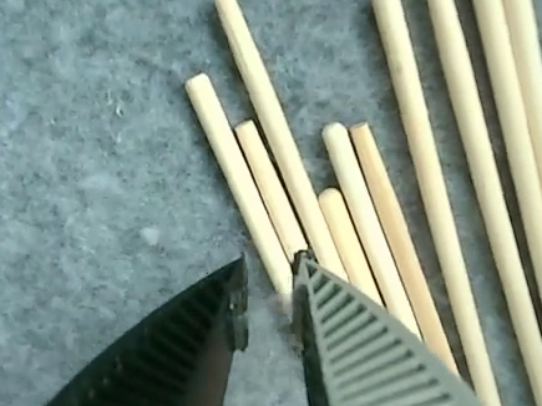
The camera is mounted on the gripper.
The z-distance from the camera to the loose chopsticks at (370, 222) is 14 cm.
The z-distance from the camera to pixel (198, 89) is 13 cm.
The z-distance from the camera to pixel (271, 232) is 14 cm.
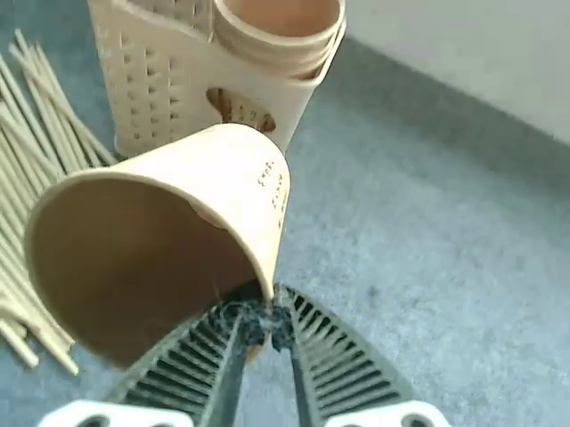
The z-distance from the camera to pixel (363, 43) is 50 cm.
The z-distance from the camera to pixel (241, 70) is 22 cm.
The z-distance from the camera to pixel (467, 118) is 50 cm.
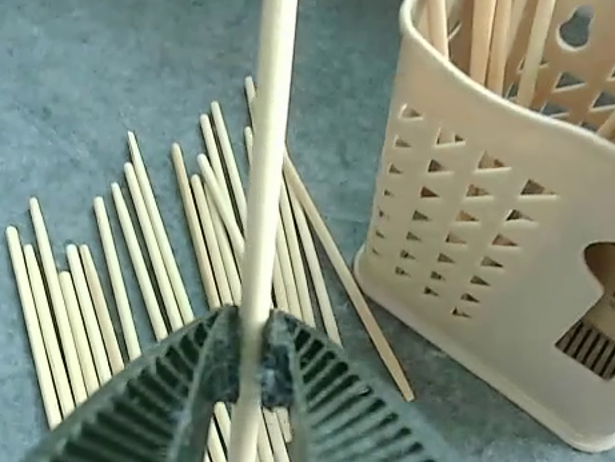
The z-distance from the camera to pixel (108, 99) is 37 cm.
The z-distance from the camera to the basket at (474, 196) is 21 cm.
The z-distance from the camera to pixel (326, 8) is 42 cm.
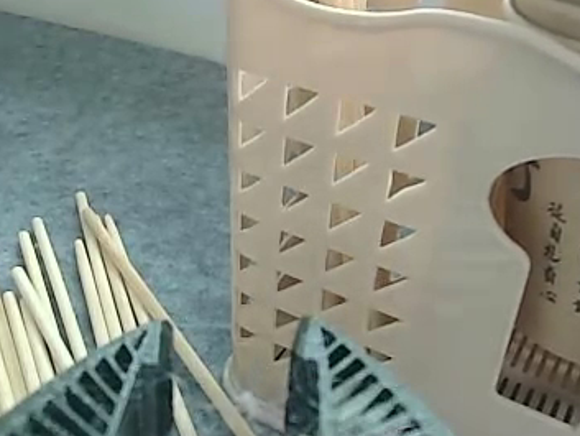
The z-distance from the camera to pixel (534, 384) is 21 cm.
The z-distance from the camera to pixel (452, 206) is 19 cm.
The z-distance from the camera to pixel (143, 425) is 12 cm.
